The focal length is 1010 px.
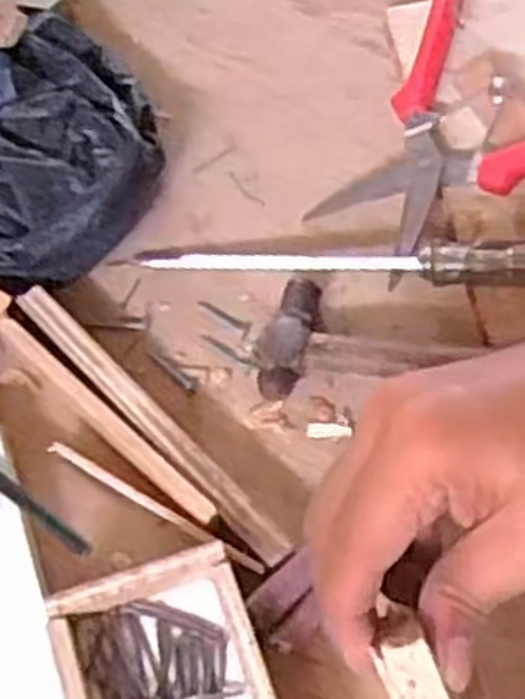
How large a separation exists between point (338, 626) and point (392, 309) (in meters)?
0.204

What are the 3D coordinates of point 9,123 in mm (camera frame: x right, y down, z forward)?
(-133, -118, 522)

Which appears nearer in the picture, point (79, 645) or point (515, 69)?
point (79, 645)

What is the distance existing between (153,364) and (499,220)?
18.5 centimetres

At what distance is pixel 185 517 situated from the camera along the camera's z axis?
17.55 inches

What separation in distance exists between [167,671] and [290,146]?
0.282 meters

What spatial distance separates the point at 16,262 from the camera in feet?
1.607

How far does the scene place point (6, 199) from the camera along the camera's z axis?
50.0 cm

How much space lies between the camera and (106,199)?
491mm

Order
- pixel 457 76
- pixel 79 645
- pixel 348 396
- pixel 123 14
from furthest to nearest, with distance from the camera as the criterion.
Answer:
pixel 123 14
pixel 457 76
pixel 348 396
pixel 79 645

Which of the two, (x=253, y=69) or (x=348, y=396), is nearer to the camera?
(x=348, y=396)

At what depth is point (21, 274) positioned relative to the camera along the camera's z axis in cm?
49.1

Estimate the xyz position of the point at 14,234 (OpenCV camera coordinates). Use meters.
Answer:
(-0.122, -0.057, 0.493)

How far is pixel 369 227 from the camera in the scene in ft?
1.710

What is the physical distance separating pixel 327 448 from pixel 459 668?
0.156 metres

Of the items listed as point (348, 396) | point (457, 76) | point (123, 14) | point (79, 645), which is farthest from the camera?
point (123, 14)

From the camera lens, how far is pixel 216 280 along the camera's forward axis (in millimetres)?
509

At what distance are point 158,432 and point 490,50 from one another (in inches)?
10.47

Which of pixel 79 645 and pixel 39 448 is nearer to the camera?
pixel 79 645

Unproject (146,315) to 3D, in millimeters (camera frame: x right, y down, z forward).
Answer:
(-58, -17, 506)

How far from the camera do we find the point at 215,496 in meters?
0.441

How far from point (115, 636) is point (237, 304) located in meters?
0.172

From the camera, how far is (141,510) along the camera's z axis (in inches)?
18.10
